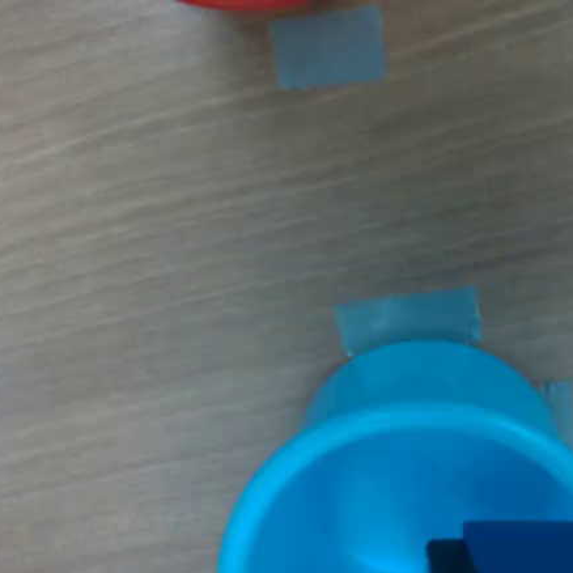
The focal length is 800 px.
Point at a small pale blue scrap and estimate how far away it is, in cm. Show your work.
Pixel: (330, 49)
Endpoints: (275, 56), (382, 41)
Size in the image = √((382 - 275)² + (56 - 41)²) = 108 px
Actual size ≈ 3.1 cm
Distance from the camera = focal length × actual size / size in the image = 800 × 3.1 / 108 = 23.0 cm
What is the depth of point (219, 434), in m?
0.265
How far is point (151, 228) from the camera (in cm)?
24.6
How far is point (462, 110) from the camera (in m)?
0.229
